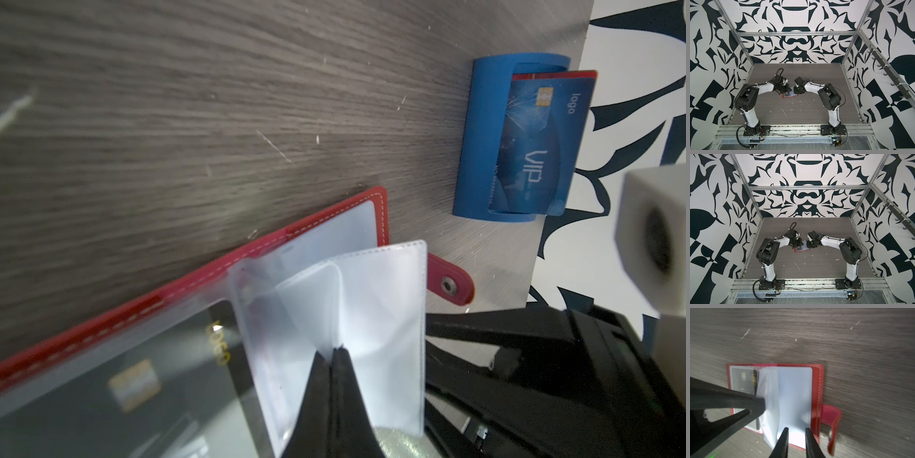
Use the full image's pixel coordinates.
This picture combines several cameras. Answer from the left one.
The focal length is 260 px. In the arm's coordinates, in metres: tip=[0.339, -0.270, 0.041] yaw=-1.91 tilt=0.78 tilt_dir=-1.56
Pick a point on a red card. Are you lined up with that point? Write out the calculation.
Red card: pixel (556, 75)
Going straight down, the gripper lands at: (290, 339)
Offset right in the picture ~ 0.174 m
Offset up in the picture ~ 0.119 m
Picture right, in the arm's axes = (cos(yaw), sin(yaw)) = (cos(-1.91), sin(-1.91)) = (-0.333, -0.943)
Picture up, in the arm's axes = (-sin(yaw), cos(yaw)) = (0.943, -0.333)
Move = offset right * picture right + offset up * picture up = 0.174 * (-0.333, -0.943) + 0.119 * (0.943, -0.333) = (0.054, -0.204) m
New position = tip + move = (0.339, -0.270) + (0.054, -0.204) = (0.393, -0.474) m
Distance to move = sqrt(0.054**2 + (-0.204)**2) = 0.211 m
Lined up (within 0.02 m)? 0.211 >= 0.02, so no
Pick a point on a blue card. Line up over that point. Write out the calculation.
Blue card: pixel (536, 151)
Going straight down, the gripper lands at: (290, 339)
Offset right in the picture ~ 0.171 m
Offset up in the picture ~ 0.075 m
Picture right, in the arm's axes = (cos(yaw), sin(yaw)) = (cos(-1.91), sin(-1.91)) = (-0.333, -0.943)
Picture up, in the arm's axes = (-sin(yaw), cos(yaw)) = (0.943, -0.333)
Move = offset right * picture right + offset up * picture up = 0.171 * (-0.333, -0.943) + 0.075 * (0.943, -0.333) = (0.014, -0.186) m
New position = tip + move = (0.339, -0.270) + (0.014, -0.186) = (0.353, -0.456) m
Distance to move = sqrt(0.014**2 + (-0.186)**2) = 0.187 m
Already lined up (within 0.02 m)? 0.187 >= 0.02, so no
